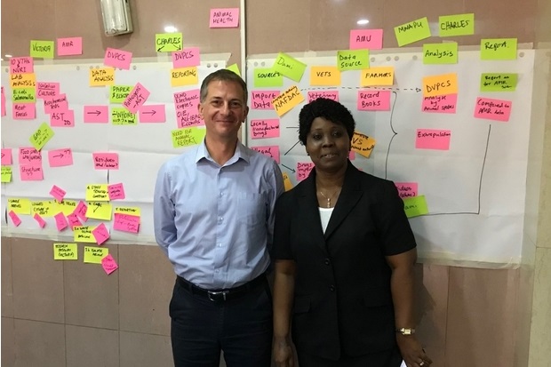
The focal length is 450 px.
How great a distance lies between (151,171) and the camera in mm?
1869

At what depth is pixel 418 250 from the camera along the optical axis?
1.64 metres

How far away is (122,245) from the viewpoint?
1937 millimetres

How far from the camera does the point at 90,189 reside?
1940 millimetres

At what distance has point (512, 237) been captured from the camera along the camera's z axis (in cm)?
157

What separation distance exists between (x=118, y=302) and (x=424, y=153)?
55.9 inches

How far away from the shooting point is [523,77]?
1.51 metres

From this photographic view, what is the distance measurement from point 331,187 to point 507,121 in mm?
658

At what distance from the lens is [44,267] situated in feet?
6.70

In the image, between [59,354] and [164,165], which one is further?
[59,354]

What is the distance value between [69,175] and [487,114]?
1695 mm

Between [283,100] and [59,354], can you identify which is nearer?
[283,100]

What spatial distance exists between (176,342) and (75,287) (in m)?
0.71

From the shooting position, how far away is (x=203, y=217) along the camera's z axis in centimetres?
152

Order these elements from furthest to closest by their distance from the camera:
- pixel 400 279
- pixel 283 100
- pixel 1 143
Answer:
pixel 1 143
pixel 283 100
pixel 400 279

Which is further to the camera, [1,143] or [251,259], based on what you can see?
[1,143]

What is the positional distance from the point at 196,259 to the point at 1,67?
130 centimetres

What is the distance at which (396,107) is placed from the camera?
63.6 inches

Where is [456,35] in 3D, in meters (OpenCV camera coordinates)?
(0.62, -0.51, 1.55)

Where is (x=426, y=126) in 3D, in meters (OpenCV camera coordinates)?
(0.54, -0.20, 1.60)

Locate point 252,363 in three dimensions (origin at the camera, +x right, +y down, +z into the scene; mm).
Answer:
(-77, 617, 1534)

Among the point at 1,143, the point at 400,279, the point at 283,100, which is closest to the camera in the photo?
the point at 400,279

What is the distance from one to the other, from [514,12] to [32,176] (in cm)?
202
